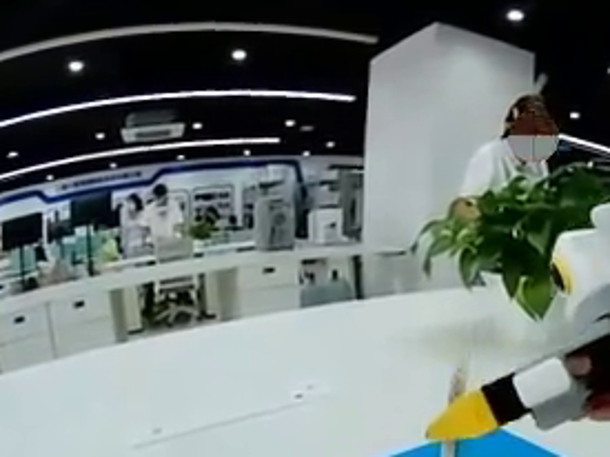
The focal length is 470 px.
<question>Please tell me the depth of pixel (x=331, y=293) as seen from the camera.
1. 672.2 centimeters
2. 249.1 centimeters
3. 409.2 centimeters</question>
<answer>3. 409.2 centimeters</answer>
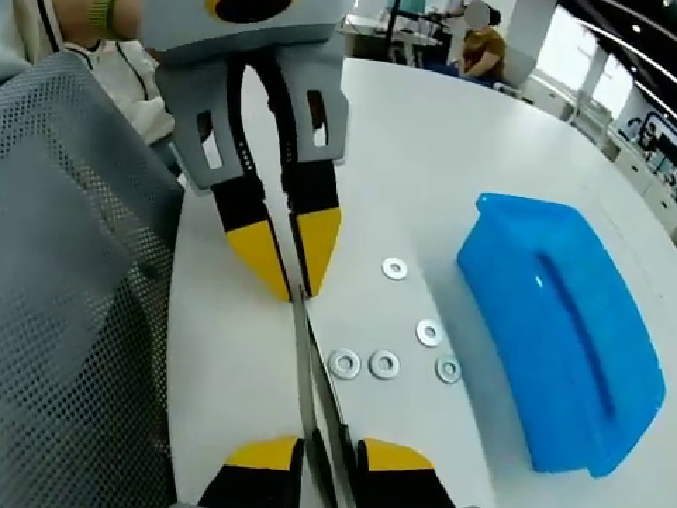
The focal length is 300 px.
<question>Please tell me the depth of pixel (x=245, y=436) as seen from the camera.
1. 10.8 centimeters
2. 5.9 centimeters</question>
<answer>1. 10.8 centimeters</answer>
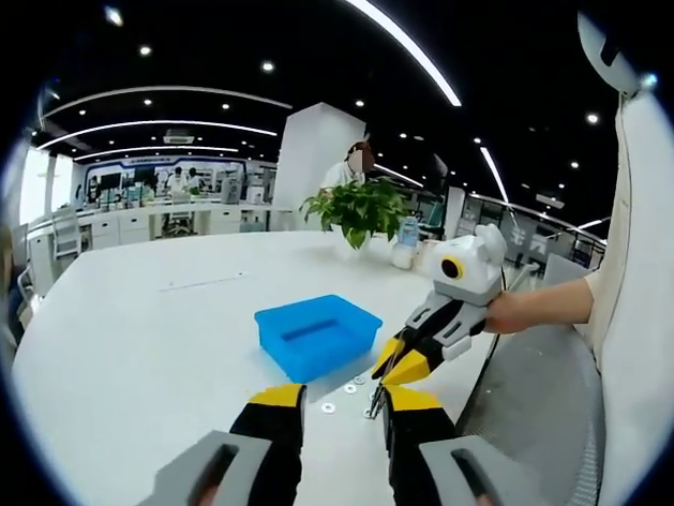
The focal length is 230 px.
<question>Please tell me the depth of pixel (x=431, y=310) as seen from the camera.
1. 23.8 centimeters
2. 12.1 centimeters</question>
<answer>1. 23.8 centimeters</answer>
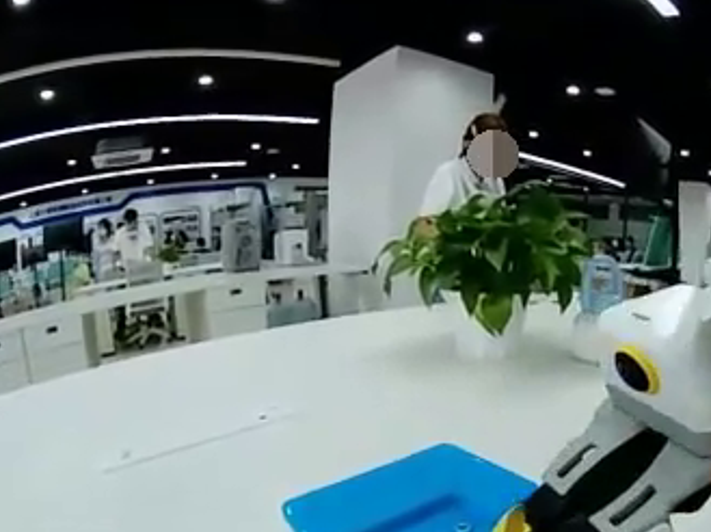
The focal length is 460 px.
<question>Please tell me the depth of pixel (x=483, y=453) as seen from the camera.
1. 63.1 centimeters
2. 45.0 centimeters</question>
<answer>2. 45.0 centimeters</answer>
